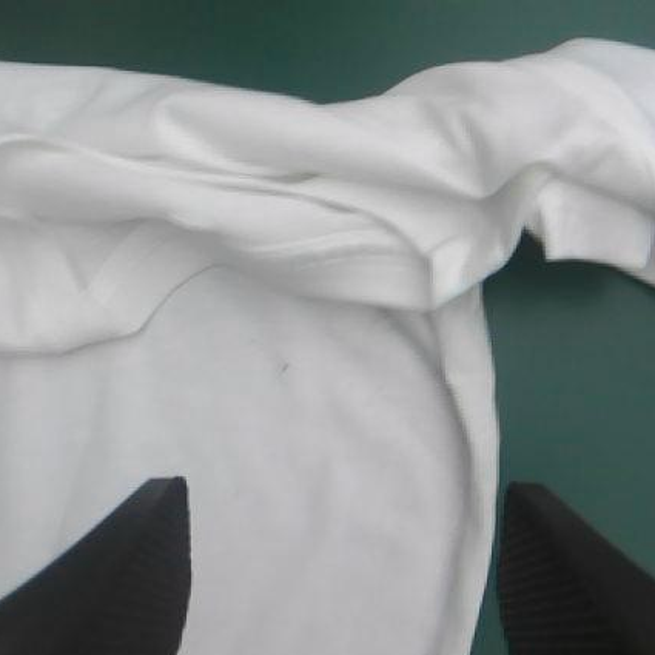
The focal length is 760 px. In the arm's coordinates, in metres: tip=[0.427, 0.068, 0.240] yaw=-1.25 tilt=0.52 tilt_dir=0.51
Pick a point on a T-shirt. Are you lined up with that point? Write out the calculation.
T-shirt: at (124, 278)
Where the gripper would land: (383, 488)
Offset right in the picture ≈ -0.101 m
Offset up in the picture ≈ 0.078 m
Picture right, in the arm's axes = (cos(yaw), sin(yaw)) = (cos(-1.25), sin(-1.25)) = (0.315, -0.949)
Picture up, in the arm's axes = (-sin(yaw), cos(yaw)) = (0.949, 0.315)
Move = offset right × picture right + offset up × picture up = -0.101 × (0.315, -0.949) + 0.078 × (0.949, 0.315) = (0.042, 0.120) m
New position = tip + move = (0.427, 0.068) + (0.042, 0.120) = (0.469, 0.188) m
Length of the move = √(0.042² + 0.120²) = 0.127 m
Lined up (within 0.02 m)? 0.127 ≥ 0.02, so no
